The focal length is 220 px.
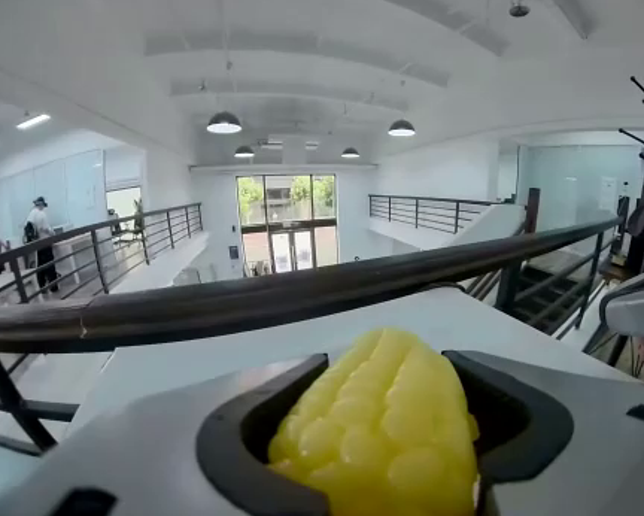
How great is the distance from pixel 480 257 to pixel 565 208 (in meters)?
5.175

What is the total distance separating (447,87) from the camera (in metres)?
3.548

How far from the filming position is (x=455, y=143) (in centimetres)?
401.7

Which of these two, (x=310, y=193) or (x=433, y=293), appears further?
(x=310, y=193)

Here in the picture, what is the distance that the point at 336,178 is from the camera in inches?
291.75

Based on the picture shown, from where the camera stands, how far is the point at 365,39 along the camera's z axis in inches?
106.20

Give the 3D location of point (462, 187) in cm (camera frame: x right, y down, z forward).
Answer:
(296.2, -154.4, 404.3)

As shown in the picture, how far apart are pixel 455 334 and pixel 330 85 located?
5.526 m

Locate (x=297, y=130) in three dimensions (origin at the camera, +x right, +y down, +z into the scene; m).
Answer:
(-0.874, -3.756, 6.293)

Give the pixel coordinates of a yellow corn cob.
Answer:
(379, 466)

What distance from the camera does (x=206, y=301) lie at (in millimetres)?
321

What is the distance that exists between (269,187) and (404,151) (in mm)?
4384

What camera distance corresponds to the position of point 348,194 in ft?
24.592

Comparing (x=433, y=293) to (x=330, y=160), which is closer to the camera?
(x=433, y=293)

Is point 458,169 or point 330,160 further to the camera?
point 330,160

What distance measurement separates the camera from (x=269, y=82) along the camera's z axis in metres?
4.099

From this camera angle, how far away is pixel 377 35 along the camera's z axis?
2.537 m

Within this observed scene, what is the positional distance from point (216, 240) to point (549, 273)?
8.465 metres
